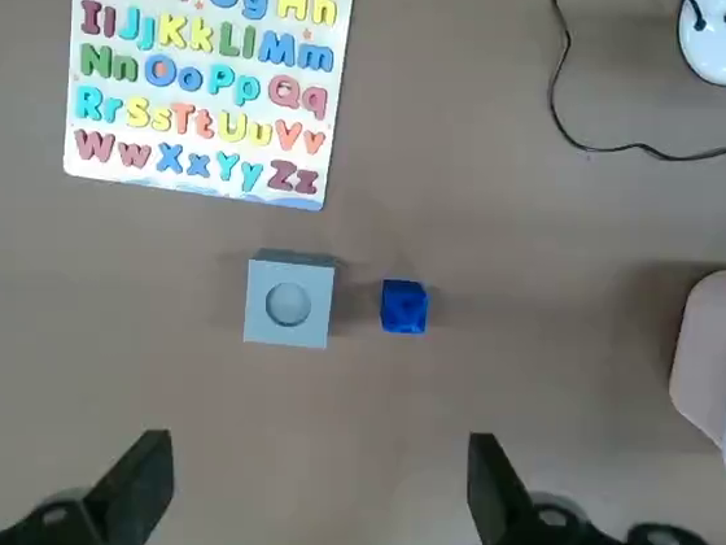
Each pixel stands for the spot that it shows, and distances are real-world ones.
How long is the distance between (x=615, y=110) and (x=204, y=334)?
0.556m

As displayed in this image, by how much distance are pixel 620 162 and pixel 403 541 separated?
22.29 inches

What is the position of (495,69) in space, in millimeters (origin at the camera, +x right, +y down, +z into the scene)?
(150, -230, 573)

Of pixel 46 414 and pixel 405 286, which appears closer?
pixel 405 286

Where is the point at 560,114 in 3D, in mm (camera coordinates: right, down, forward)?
(228, -182, 587)

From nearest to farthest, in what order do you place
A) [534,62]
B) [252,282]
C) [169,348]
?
[252,282] < [534,62] < [169,348]

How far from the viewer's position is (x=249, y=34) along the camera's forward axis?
54.8cm

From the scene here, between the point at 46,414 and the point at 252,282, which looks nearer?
the point at 252,282

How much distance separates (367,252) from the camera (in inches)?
23.90

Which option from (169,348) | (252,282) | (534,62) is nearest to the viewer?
(252,282)

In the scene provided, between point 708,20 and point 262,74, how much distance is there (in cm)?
49.4

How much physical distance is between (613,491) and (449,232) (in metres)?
0.429

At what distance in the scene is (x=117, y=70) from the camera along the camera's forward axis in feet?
1.800

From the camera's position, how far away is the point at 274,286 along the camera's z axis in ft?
1.741

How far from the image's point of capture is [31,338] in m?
0.605

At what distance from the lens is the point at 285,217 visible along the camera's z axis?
593 mm

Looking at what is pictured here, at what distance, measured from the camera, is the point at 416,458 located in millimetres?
664

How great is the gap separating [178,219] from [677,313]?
0.629 metres

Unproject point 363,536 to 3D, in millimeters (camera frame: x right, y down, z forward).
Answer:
(1, 362, 684)

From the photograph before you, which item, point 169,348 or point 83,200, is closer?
point 83,200

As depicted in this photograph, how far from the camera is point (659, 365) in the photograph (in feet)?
2.151

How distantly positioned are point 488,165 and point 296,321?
287mm

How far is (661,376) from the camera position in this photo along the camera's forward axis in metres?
0.659
